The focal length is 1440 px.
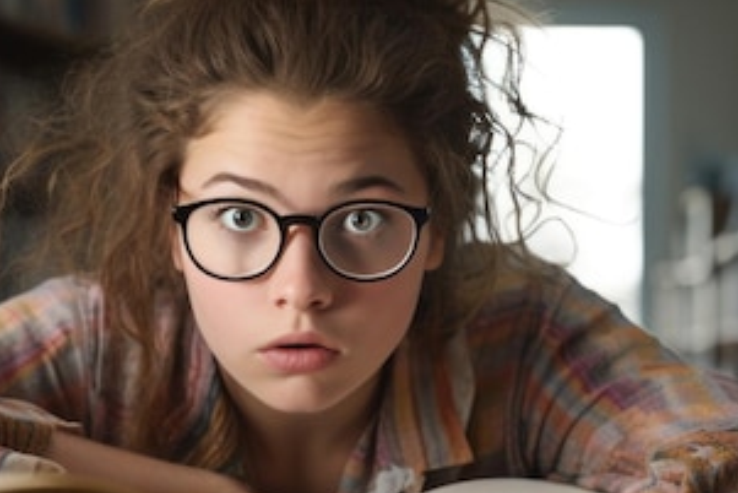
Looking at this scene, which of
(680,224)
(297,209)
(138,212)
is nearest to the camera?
(297,209)

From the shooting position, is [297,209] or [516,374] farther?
[516,374]

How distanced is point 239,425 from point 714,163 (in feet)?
20.5

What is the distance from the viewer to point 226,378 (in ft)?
3.88

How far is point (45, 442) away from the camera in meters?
0.95

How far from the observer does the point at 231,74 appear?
1083 millimetres

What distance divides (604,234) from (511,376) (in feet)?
21.4

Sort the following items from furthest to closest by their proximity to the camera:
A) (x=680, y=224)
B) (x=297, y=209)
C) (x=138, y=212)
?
1. (x=680, y=224)
2. (x=138, y=212)
3. (x=297, y=209)

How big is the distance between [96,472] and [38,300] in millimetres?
248

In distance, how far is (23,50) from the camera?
4.00 metres

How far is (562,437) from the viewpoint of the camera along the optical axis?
1.22 m

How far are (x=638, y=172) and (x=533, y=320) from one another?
257 inches

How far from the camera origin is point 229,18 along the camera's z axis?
1.11 meters

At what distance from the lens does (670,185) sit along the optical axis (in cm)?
766

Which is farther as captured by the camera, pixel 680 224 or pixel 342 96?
pixel 680 224

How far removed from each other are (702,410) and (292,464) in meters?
0.35

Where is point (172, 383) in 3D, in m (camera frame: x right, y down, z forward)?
(-0.16, 0.11, 1.19)

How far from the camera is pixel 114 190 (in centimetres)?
122

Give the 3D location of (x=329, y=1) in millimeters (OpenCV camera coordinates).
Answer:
(-30, -184, 1102)

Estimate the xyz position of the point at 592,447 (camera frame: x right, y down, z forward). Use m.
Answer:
(0.18, 0.16, 1.17)

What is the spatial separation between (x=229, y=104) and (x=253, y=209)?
0.11m

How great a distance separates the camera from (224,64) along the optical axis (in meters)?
1.09
